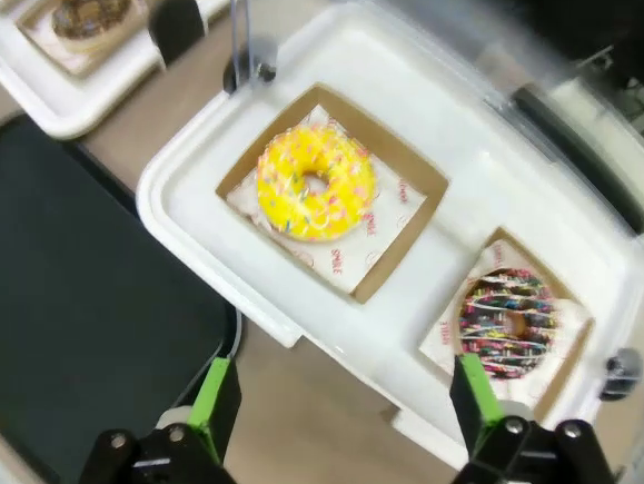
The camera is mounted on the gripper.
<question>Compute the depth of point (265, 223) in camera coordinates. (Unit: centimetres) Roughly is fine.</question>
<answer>It's about 29 centimetres away.</answer>
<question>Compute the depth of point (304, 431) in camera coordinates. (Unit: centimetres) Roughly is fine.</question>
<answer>It's about 27 centimetres away.</answer>
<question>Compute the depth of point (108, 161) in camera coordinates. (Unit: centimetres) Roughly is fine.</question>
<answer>It's about 32 centimetres away.</answer>
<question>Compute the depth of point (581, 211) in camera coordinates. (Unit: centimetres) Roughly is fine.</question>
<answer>It's about 32 centimetres away.</answer>
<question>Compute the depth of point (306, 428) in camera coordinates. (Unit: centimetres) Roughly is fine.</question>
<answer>It's about 27 centimetres away.</answer>
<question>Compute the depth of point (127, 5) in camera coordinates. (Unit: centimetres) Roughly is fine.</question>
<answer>It's about 34 centimetres away.</answer>
